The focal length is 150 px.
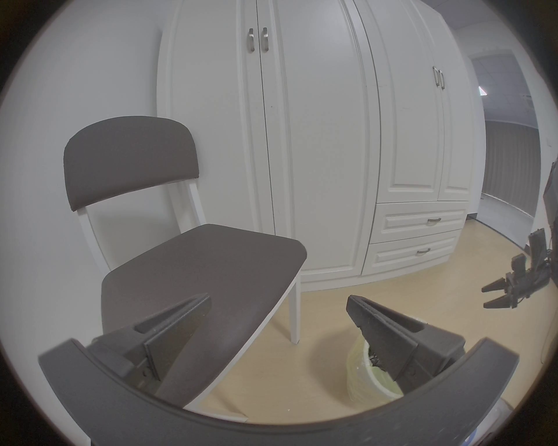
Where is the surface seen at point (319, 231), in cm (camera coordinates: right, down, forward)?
(15.5, 3.0, 56.8)

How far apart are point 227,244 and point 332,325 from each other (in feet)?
1.765

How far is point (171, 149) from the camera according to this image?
1.155ft

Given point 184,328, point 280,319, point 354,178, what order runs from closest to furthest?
1. point 184,328
2. point 354,178
3. point 280,319

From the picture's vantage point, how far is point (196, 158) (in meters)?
0.428

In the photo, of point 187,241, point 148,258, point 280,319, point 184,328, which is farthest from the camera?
point 280,319

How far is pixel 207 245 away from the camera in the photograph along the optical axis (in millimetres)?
342

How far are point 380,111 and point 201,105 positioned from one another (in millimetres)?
613

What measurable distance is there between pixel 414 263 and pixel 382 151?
0.666 m

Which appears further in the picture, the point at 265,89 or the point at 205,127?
the point at 205,127

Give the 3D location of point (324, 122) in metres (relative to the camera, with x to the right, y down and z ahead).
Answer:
(0.144, -0.322, 0.414)

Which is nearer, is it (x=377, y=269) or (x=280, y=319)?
(x=280, y=319)

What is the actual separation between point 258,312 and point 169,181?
1.401 feet

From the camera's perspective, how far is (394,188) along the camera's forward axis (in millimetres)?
498

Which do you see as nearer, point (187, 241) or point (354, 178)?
point (187, 241)

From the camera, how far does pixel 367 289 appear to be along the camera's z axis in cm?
66.8

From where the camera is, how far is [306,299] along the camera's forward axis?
67.2 cm

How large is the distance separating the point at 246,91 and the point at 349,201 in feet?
1.676

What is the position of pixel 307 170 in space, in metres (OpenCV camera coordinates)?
(0.096, -0.175, 0.477)

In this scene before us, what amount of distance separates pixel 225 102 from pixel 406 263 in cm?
108.5

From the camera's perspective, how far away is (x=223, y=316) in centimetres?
16.5

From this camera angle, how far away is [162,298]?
18.4cm

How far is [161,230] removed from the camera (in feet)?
2.163
